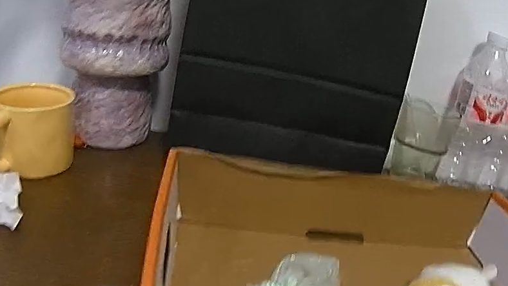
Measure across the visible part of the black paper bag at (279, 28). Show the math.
Actual size ≈ 25.0 cm
Edge pixels: (188, 9), (413, 57)
Size in the image = √((413 − 188)² + (57 − 9)²) = 230 px
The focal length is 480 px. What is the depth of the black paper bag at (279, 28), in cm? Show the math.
Depth = focal length × actual size / size in the image = 480 × 25.0 / 230 = 52.2 cm
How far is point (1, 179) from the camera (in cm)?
40.8
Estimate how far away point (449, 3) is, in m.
0.598
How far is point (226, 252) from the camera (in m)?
0.410
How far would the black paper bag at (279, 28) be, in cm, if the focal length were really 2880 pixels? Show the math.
Depth = focal length × actual size / size in the image = 2880 × 25.0 / 230 = 313.0 cm
